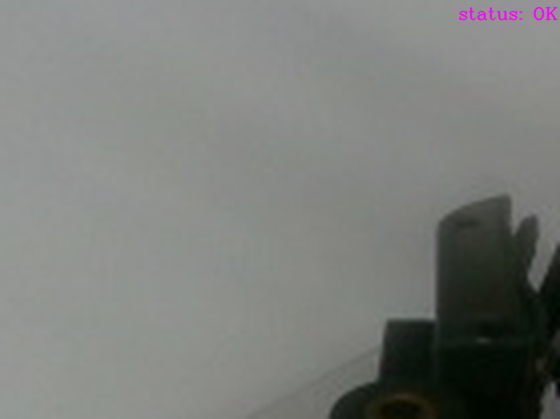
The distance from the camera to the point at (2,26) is 17.9 centimeters.
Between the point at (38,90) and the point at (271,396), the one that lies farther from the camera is the point at (38,90).
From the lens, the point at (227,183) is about 15.7 centimeters away.
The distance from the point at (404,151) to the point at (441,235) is 5.5 centimeters.
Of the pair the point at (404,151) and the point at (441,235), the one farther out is the point at (404,151).
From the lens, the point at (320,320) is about 14.2 centimeters away.
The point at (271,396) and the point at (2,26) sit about 9.1 centimeters from each other.
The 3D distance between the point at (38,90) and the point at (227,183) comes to 4.1 centimeters.
